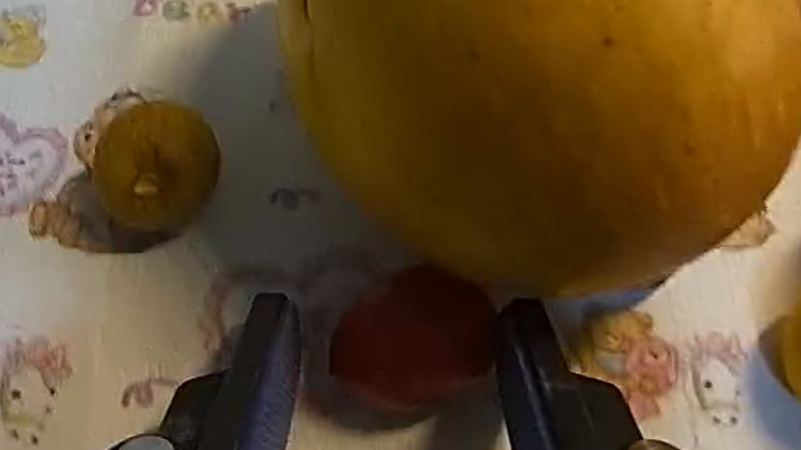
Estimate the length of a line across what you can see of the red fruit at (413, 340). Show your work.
True span ≈ 2.2 cm
Edge pixels: (378, 286), (449, 396)
Span in pixels = √((449 - 378)² + (396 - 286)²) = 131 px
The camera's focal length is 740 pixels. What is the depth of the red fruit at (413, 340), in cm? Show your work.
Depth = focal length · true span / span in pixels = 740 · 2.2 / 131 = 12.4 cm
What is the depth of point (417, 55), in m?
0.087
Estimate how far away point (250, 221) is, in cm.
14.0
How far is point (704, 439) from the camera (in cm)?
12.4
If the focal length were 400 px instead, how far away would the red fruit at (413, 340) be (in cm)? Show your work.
Depth = focal length · true span / span in pixels = 400 · 2.2 / 131 = 6.7 cm
